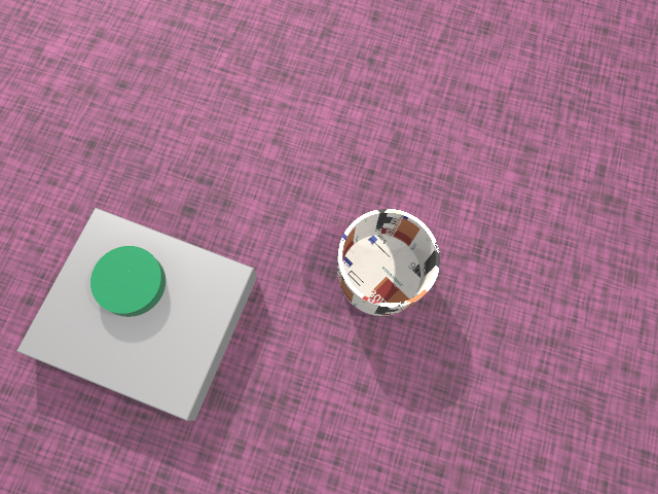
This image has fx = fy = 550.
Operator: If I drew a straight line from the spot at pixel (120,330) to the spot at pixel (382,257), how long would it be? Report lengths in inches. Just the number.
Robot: 5.2
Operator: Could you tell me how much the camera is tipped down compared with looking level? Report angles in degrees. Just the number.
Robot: 73
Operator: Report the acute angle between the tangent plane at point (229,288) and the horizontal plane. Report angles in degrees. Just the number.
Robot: 0
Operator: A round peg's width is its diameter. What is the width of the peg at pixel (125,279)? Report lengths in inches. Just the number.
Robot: 1.3
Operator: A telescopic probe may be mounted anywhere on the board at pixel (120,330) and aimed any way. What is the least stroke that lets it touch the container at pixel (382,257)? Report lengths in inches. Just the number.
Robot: 1.6
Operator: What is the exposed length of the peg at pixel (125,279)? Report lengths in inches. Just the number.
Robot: 0.3
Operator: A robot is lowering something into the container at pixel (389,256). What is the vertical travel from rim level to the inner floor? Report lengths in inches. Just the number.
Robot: 1.2
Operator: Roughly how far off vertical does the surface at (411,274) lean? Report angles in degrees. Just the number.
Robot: 90
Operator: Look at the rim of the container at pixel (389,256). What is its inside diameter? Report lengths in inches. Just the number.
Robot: 1.7
